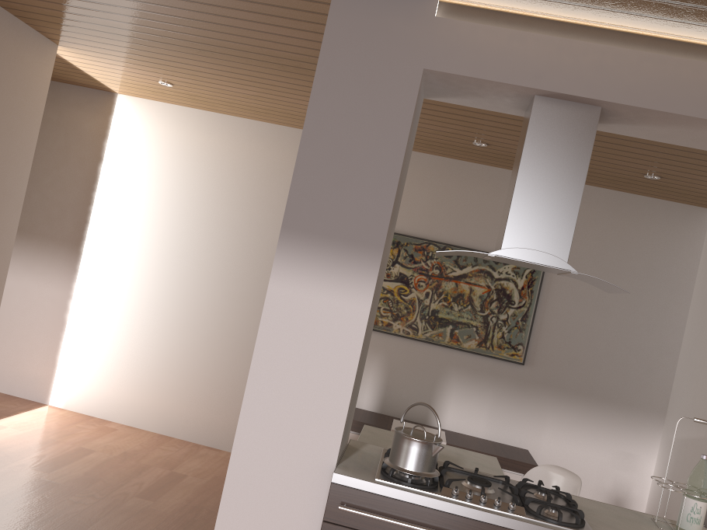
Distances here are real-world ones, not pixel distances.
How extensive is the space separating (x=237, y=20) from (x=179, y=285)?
2859mm

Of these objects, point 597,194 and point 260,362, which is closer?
point 260,362

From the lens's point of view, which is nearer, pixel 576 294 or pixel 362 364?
pixel 362 364

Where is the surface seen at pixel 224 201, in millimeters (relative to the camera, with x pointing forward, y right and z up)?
(5675, -1062, 523)

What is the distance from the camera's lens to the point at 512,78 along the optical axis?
8.38 ft

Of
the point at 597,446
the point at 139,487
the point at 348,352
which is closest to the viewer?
the point at 348,352

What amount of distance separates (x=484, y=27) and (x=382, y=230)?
839 mm

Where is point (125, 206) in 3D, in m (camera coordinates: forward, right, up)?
(5.76, -1.92, 0.49)

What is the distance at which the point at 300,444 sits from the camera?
2579 mm

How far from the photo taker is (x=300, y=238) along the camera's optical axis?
261 cm

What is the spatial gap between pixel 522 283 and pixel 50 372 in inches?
156

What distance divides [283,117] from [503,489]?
3.55m

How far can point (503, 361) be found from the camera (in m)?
5.39

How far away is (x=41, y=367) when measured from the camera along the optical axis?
5783mm

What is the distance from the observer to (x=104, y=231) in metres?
5.78

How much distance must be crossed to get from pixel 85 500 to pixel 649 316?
13.6 ft

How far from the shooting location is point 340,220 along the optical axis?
260cm

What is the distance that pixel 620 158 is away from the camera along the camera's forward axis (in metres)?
4.36

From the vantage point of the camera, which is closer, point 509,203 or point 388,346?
point 509,203

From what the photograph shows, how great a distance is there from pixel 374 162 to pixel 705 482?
1.78 metres

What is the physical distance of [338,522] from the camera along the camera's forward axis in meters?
2.48

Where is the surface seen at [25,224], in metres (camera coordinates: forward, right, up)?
(5.85, -2.81, 0.35)

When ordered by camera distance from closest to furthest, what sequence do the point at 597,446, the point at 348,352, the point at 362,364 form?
the point at 348,352
the point at 362,364
the point at 597,446
